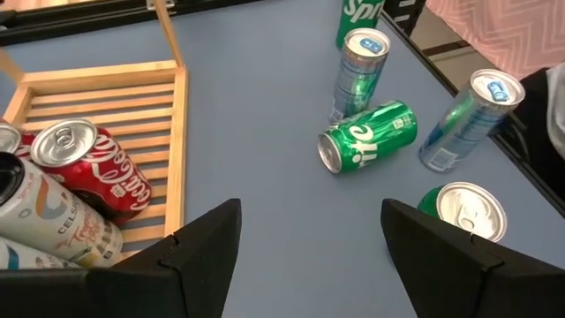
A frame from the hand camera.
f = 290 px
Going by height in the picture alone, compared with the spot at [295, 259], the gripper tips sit higher.
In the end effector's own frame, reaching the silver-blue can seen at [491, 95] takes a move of 8 in to the right, 1 in up and 8 in forward.
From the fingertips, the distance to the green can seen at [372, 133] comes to 10 in.
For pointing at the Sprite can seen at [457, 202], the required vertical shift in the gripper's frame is down.
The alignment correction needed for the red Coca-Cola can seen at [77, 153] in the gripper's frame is 8 in to the left and 1 in down.
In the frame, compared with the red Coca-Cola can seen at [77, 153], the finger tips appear lower.
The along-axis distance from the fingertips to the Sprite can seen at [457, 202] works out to 4 in.
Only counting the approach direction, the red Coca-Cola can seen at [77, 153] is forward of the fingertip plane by 6 in.
